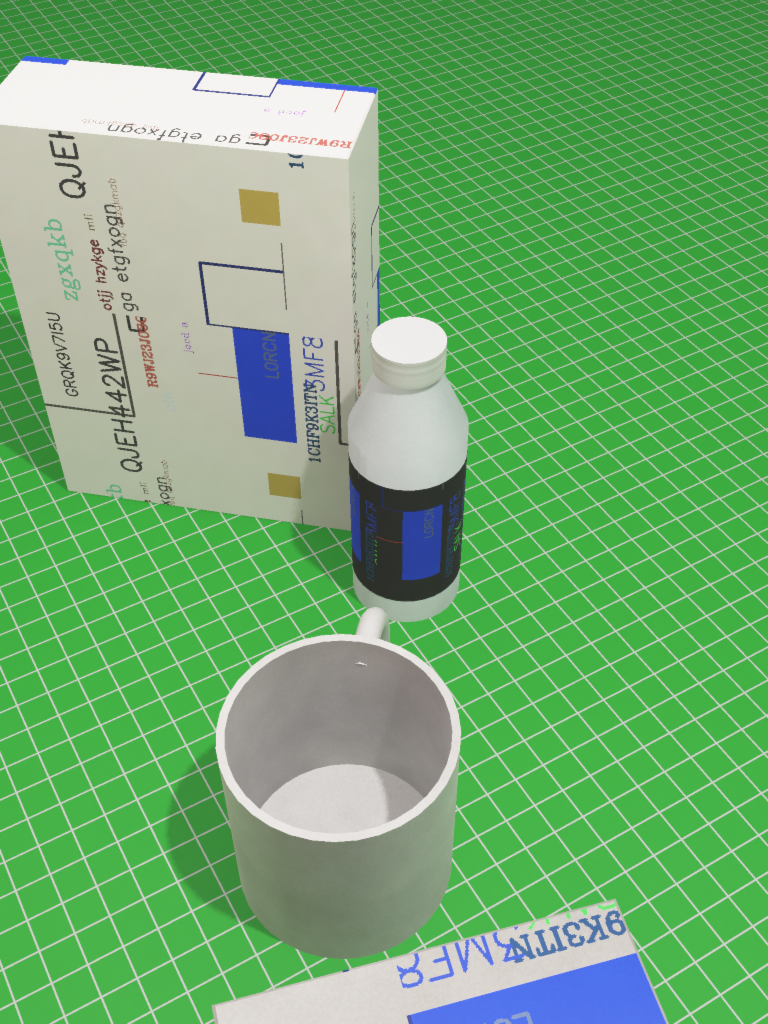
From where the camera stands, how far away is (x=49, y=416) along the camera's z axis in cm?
59.6

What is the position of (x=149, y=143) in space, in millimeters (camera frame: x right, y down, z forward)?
(-91, -143, 475)

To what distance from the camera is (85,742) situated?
0.527 meters

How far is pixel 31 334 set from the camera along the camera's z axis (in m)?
0.559

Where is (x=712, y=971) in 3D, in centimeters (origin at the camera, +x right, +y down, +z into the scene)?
(12.3, 17.1, 45.6)

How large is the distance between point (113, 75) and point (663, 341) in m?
0.356

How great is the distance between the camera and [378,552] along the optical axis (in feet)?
1.779

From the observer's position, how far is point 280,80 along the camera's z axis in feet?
1.655

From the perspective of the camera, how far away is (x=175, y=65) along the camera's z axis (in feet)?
3.155

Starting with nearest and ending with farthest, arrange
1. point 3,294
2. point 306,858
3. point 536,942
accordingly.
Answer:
point 536,942, point 306,858, point 3,294

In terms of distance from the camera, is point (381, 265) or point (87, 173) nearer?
point (87, 173)

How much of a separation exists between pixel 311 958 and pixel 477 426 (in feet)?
1.011

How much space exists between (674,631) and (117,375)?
11.20 inches

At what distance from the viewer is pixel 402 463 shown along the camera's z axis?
49.9 cm

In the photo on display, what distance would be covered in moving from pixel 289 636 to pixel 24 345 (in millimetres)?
274

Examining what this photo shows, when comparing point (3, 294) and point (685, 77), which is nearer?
point (3, 294)

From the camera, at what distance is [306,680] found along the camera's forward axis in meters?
0.467

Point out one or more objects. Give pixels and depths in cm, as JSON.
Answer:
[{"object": "bottle", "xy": [407, 475], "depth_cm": 50.3}, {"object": "box", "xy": [195, 279], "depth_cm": 51.8}]
